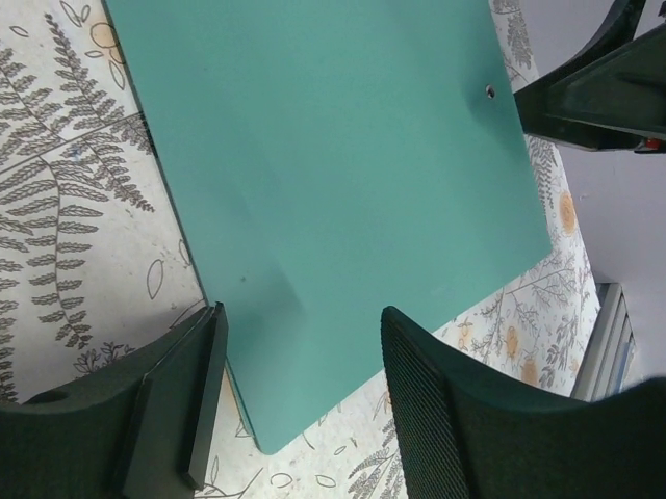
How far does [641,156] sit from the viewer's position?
0.468 meters

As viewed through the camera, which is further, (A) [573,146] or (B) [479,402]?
(A) [573,146]

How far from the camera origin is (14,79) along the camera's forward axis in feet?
0.374

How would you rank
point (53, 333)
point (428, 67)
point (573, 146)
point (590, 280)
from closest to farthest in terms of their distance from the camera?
point (53, 333) → point (428, 67) → point (573, 146) → point (590, 280)

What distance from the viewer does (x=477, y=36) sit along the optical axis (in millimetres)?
284

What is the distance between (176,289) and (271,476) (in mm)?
79

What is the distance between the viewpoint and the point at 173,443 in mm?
90

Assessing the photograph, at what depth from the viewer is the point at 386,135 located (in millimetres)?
222

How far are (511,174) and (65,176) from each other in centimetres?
26.2

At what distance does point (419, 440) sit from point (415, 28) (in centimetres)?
21.0

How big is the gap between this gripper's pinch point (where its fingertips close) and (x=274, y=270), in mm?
28

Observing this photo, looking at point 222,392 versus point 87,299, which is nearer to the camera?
point 87,299

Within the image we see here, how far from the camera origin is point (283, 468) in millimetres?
168

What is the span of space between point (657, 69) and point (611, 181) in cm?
30.4

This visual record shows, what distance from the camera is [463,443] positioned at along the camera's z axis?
0.070 m

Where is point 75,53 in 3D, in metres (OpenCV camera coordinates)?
(-0.075, -0.057, 0.126)

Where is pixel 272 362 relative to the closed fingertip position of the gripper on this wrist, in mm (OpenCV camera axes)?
(-12, 22, 18)

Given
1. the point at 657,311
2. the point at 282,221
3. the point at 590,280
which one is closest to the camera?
the point at 282,221

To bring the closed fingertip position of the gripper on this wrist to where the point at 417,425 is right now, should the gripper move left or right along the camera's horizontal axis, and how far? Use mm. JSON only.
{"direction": "right", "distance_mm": 29}

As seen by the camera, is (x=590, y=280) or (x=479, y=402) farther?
(x=590, y=280)

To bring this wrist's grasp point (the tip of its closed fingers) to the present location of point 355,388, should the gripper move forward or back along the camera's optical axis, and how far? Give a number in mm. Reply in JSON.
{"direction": "forward", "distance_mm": 51}

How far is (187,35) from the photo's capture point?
0.501ft

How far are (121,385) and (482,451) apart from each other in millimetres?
60

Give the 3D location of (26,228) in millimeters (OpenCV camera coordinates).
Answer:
(-81, -6, 113)

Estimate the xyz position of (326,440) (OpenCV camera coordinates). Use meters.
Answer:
(-0.003, 0.079, 0.185)

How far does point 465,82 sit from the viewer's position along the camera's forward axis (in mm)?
271
